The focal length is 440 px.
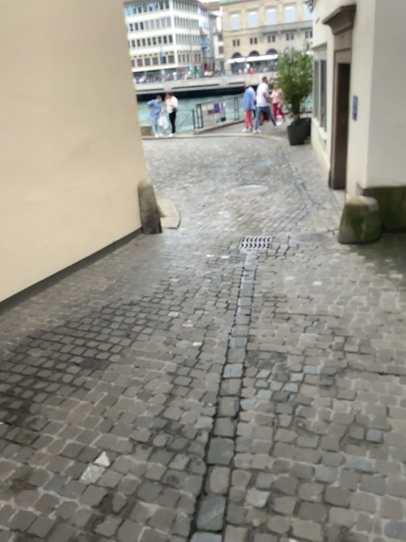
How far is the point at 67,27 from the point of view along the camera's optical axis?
4.34 m

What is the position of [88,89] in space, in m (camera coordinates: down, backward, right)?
(-1.90, -4.79, -1.22)

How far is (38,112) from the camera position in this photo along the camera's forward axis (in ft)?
13.2

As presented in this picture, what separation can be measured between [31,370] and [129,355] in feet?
2.09

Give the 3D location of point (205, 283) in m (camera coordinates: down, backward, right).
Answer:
(0.18, -4.20, 0.03)

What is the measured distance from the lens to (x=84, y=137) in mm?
4711

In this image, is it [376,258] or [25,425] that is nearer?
[25,425]

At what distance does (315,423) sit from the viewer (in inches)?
89.1

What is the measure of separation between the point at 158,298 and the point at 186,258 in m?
1.05

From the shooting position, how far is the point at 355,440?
212 cm

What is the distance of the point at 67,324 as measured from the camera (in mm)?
3541

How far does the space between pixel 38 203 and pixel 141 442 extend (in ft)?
8.71

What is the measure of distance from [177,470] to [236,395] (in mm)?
624

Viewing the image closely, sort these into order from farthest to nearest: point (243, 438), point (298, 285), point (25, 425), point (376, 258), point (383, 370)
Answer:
point (376, 258)
point (298, 285)
point (383, 370)
point (25, 425)
point (243, 438)

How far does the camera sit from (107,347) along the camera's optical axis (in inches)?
125

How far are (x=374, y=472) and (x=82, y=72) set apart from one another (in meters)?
4.47

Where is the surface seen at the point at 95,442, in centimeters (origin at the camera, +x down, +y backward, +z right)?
(90, -225, -54)

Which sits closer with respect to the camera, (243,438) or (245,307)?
(243,438)

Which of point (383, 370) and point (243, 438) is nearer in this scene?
point (243, 438)

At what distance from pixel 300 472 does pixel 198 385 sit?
34.3 inches

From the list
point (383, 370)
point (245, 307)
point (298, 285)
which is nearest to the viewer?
point (383, 370)

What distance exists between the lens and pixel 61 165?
14.3ft

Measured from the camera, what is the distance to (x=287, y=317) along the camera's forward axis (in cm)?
344
